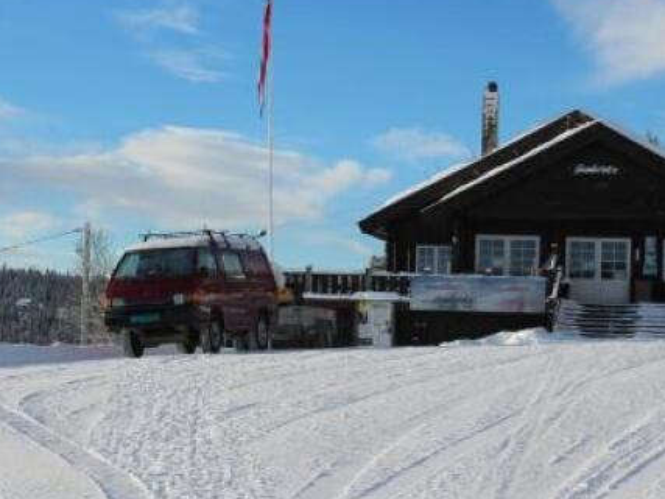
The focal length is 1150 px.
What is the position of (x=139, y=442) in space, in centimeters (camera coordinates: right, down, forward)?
(-149, 149, 892)

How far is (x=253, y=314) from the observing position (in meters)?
20.2

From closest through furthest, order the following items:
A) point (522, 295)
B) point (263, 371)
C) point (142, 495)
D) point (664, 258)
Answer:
point (142, 495) → point (263, 371) → point (522, 295) → point (664, 258)

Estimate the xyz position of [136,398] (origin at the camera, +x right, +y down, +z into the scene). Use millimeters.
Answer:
(-1927, 1462, 11345)

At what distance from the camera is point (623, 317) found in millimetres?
27680

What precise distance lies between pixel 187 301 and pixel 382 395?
698cm

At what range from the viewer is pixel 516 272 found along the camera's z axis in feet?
104

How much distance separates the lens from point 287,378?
42.8 feet

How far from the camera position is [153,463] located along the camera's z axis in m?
8.06

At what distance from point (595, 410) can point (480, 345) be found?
28.8ft

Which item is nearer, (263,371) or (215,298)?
(263,371)

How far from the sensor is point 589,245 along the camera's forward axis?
102 feet

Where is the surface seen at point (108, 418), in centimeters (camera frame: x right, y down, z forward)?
(-196, 148, 1010)

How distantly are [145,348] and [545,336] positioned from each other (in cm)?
784

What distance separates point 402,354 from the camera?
1611 centimetres

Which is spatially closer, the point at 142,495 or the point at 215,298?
the point at 142,495

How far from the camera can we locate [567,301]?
95.1ft

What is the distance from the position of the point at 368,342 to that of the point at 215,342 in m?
8.72

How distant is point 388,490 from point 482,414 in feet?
10.1

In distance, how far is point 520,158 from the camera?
30944 mm

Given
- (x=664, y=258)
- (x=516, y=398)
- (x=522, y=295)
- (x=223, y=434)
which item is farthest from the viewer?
(x=664, y=258)

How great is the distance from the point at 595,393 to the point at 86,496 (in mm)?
6001

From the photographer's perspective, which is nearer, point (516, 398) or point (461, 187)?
point (516, 398)
